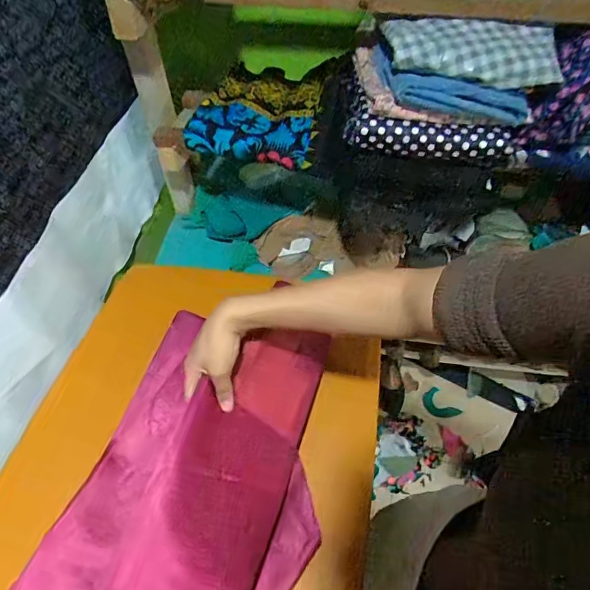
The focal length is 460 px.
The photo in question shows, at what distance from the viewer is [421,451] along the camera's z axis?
1.289 m

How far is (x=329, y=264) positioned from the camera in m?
0.957

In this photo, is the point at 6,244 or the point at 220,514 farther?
the point at 6,244

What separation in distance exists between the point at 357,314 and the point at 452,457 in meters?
1.005

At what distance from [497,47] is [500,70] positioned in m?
0.028

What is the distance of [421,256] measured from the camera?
97.0 centimetres

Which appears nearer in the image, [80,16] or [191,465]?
[191,465]

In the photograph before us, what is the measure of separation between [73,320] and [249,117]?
1.578ft

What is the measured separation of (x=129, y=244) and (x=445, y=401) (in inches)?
38.83

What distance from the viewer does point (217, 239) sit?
1015 mm

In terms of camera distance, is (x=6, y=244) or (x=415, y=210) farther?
(x=415, y=210)

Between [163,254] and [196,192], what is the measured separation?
16.1cm

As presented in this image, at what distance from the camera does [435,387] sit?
1.381 m

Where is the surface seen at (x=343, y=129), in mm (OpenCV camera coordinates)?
(78, -265, 735)

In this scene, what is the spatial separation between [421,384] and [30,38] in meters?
1.233

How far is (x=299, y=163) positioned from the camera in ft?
2.535

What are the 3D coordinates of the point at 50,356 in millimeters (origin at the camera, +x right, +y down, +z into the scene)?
(-419, 105, 786)

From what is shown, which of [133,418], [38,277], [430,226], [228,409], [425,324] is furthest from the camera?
[430,226]

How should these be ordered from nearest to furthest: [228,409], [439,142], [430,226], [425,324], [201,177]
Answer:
[425,324]
[228,409]
[439,142]
[430,226]
[201,177]

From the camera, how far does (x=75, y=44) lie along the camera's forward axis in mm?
705

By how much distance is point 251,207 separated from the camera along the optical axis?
1.017m

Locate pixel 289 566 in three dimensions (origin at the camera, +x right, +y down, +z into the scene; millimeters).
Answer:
(-6, 309, 522)

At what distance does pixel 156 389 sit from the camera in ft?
2.042
